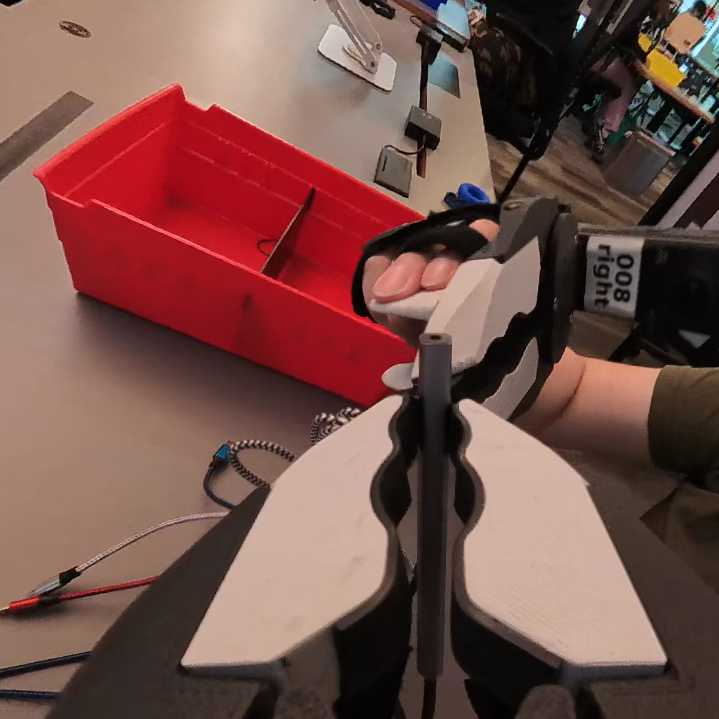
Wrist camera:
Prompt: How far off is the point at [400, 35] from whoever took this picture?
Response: 150 cm.

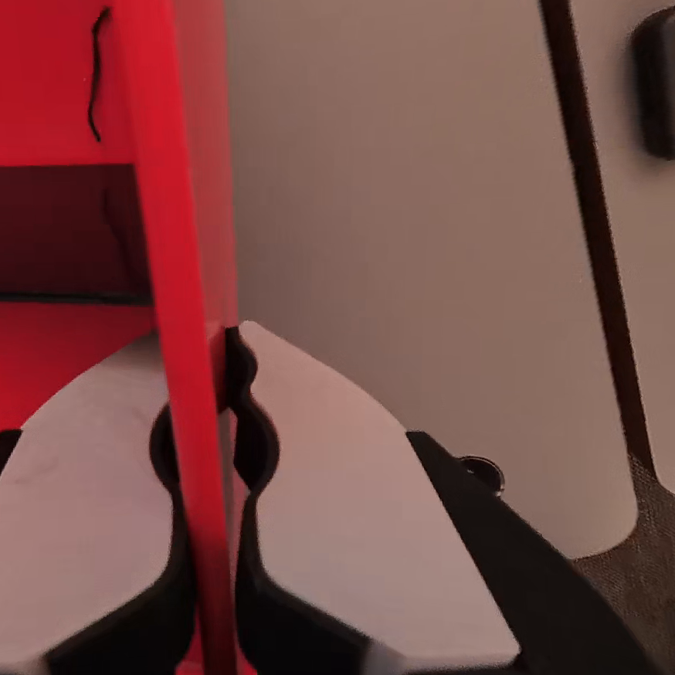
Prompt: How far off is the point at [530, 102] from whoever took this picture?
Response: 28 cm.

